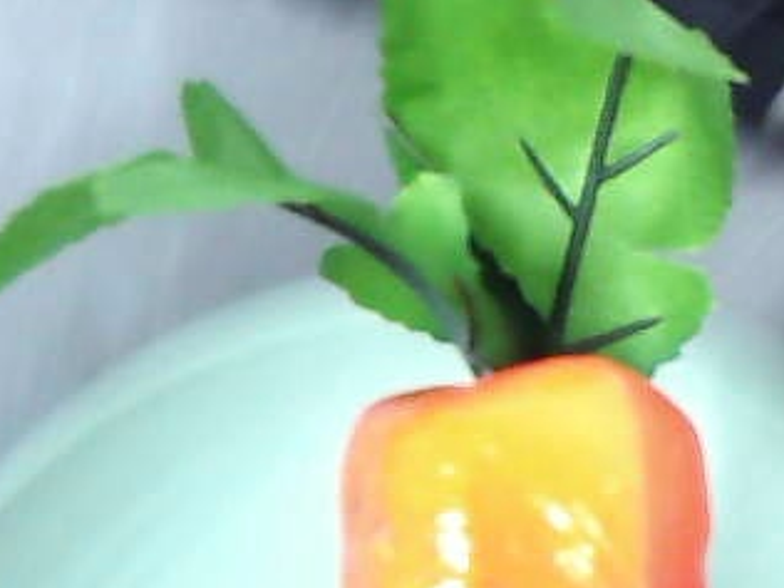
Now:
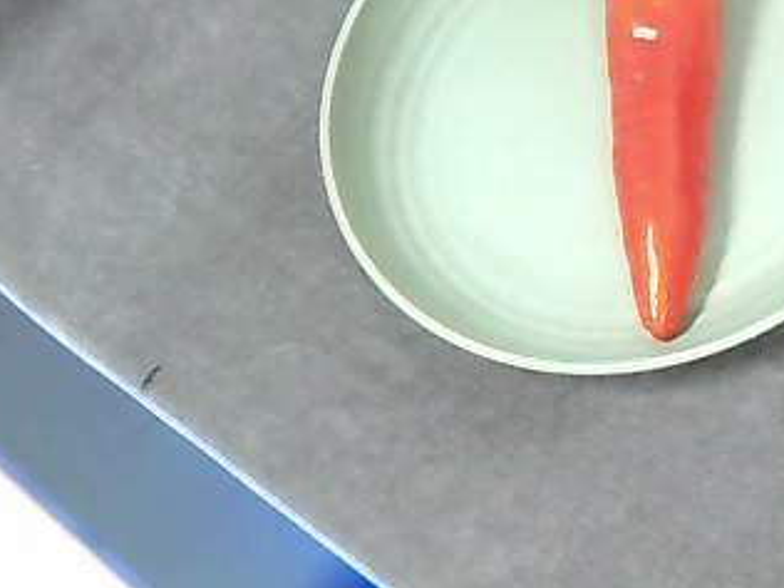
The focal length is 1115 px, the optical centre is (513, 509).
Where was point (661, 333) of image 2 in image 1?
out of view
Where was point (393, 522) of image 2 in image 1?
out of view
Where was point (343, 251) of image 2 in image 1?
out of view
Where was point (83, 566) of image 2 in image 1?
out of view
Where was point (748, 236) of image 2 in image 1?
out of view
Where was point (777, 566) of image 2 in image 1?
out of view
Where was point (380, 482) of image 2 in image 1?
out of view
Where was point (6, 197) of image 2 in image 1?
out of view
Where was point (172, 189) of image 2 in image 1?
out of view
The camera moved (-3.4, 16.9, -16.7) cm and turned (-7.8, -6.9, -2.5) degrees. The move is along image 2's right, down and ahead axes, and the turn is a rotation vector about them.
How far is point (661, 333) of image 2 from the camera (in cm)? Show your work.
Same point in image 1: out of view, so can't triangulate
Depth ≈ 33.6 cm
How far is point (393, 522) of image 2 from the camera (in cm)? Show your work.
Same point in image 1: out of view, so can't triangulate
Depth ≈ 35.9 cm
